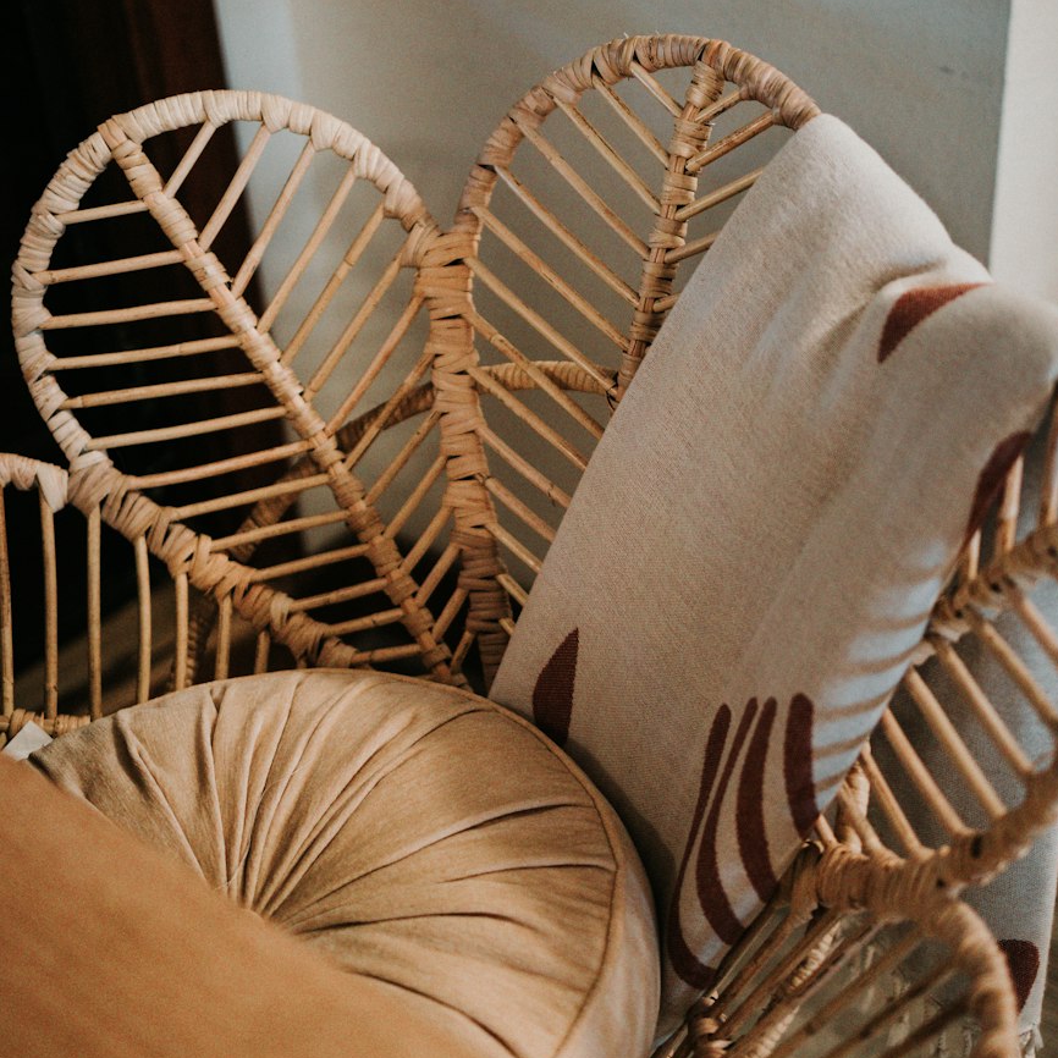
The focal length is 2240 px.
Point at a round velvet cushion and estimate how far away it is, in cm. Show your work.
Position in the image: (403, 857)
Edges: (128, 709), (656, 995)
Span in pixels = sqrt((656 - 128)^2 + (995 - 709)^2) = 600 px
Actual span ≈ 33.9 cm
Depth = focal length * actual span / span in pixels = 2240 * 33.9 / 600 = 126.6 cm
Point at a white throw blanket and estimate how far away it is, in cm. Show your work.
Position in the image: (786, 534)
Edges: (668, 1025), (888, 167)
Span in pixels = sqrt((888 - 668)^2 + (1025 - 167)^2) = 886 px
Actual span ≈ 48.3 cm
Depth = focal length * actual span / span in pixels = 2240 * 48.3 / 886 = 122.1 cm
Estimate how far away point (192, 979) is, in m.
0.952
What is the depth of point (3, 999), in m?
0.946
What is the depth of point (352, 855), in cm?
126.2
